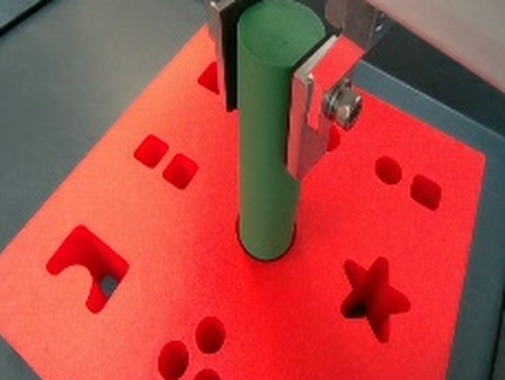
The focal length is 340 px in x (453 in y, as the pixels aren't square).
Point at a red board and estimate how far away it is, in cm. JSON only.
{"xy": [358, 359], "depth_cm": 16.9}
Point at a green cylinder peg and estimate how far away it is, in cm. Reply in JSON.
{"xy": [273, 36], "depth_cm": 12.3}
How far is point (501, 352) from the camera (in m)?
0.213
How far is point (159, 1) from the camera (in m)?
0.394
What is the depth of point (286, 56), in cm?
11.8
